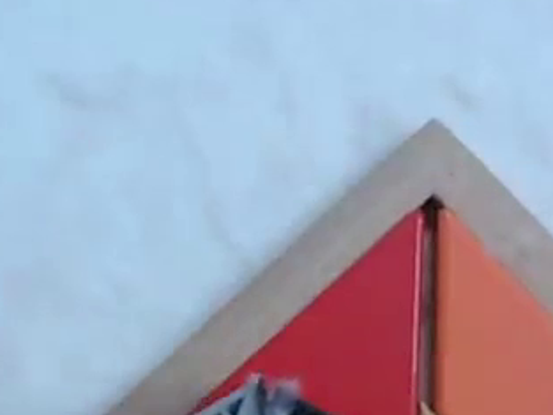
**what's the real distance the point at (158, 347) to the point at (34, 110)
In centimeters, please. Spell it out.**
five centimetres

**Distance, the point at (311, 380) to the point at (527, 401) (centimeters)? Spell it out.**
three centimetres

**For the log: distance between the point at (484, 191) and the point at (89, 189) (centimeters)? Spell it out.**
seven centimetres

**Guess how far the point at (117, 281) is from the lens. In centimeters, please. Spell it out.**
fourteen centimetres

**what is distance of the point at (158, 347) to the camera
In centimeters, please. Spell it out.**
thirteen centimetres

